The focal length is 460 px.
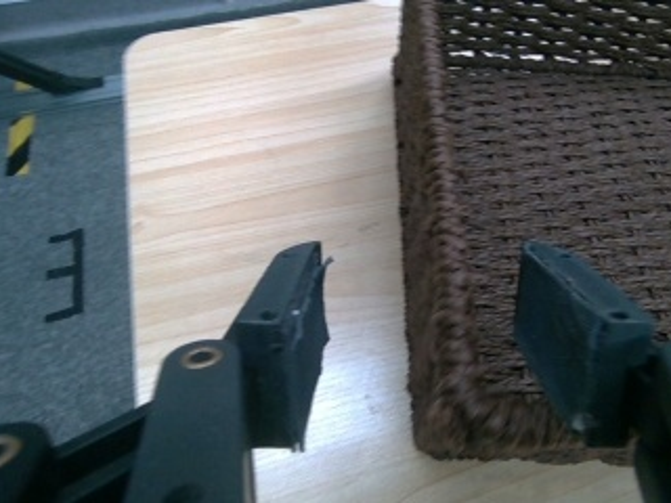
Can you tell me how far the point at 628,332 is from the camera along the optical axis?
65 millimetres

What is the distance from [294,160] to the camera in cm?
29.2

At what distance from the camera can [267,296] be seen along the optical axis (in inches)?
3.20

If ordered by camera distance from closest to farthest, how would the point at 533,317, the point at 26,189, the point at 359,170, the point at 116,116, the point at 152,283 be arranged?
the point at 533,317 < the point at 152,283 < the point at 359,170 < the point at 26,189 < the point at 116,116

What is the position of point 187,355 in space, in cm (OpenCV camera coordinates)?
(-2.2, 1.6, 7.1)

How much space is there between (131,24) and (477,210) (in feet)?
4.671

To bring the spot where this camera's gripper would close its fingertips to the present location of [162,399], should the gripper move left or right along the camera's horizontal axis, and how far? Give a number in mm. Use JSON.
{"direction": "left", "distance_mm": 42}

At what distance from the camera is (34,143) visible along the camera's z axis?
1.162 metres

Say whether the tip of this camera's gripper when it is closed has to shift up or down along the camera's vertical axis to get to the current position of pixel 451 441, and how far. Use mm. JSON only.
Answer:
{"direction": "down", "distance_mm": 52}

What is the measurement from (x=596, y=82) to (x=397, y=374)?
0.238m

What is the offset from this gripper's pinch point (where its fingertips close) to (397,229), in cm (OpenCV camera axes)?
(1.7, -2.0, 15.1)

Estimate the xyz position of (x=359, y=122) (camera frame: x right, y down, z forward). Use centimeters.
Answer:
(1.7, -8.6, 30.5)

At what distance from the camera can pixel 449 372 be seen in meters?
0.139

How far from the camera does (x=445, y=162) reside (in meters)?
0.179

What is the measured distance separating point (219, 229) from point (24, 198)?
1.040 m

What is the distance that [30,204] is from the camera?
1078 mm

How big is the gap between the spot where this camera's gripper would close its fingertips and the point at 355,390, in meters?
0.125

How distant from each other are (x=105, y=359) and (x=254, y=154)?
75.3 centimetres

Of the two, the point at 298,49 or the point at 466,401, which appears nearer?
the point at 466,401

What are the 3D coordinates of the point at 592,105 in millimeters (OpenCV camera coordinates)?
(168, -96, 283)

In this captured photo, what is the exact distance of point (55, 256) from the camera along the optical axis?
100.8cm

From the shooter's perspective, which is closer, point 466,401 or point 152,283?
point 466,401

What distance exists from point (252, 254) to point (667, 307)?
221 millimetres

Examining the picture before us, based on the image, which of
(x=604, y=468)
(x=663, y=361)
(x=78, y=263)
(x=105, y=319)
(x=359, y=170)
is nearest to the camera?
(x=663, y=361)

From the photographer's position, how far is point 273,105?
31.5 centimetres

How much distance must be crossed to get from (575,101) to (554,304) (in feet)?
0.855

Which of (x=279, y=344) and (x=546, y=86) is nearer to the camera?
(x=279, y=344)
